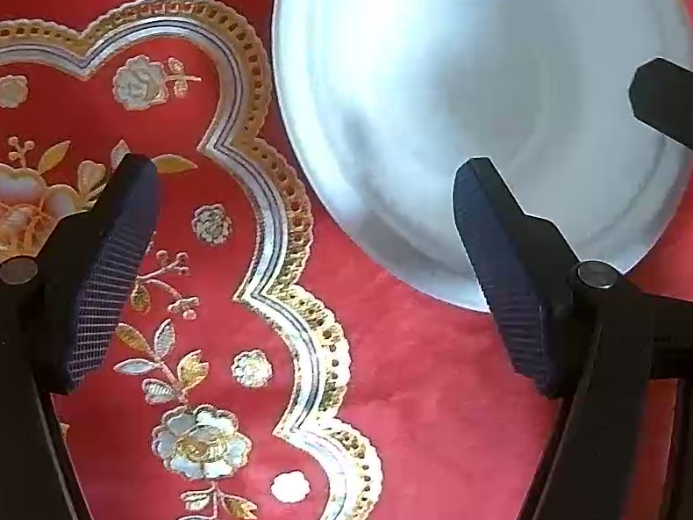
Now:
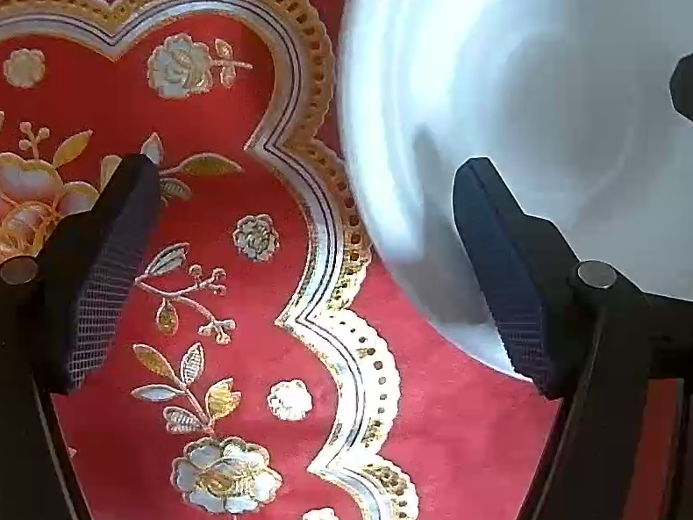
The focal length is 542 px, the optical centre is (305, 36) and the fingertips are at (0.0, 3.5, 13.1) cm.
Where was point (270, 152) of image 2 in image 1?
[220, 151]
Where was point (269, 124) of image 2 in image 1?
[218, 126]
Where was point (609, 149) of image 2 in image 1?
[527, 119]
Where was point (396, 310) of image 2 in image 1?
[339, 283]
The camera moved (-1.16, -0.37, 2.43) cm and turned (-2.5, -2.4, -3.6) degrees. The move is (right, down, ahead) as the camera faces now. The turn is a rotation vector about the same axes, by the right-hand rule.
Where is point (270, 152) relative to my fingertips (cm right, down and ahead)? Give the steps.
In image 1: (220, 151)
Lens distortion: too large to triangulate
Depth ≈ 13.2 cm
Right of the camera = (x - centre x) * depth / focal length = (270 - 305) * 13.2 / 542 = -0.9 cm
Down from the camera = (y - centre y) * depth / focal length = (152 - 36) * 13.2 / 542 = 2.8 cm
Offset = (right, down, depth) - fingertips = (-0.9, 2.8, 13.2) - (0.0, 3.5, 13.1) = (-0.9, -0.7, 0.1) cm
Would the fingertips close on that exact spot? yes
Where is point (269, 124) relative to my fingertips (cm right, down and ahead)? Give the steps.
In image 1: (218, 126)
Lens distortion: too large to triangulate
Depth ≈ 13.3 cm
Right of the camera = (x - centre x) * depth / focal length = (269 - 305) * 13.3 / 542 = -0.9 cm
Down from the camera = (y - centre y) * depth / focal length = (124 - 36) * 13.3 / 542 = 2.2 cm
Offset = (right, down, depth) - fingertips = (-0.9, 2.2, 13.3) - (0.0, 3.5, 13.1) = (-0.9, -1.3, 0.2) cm
Would the fingertips close on that exact spot? maybe
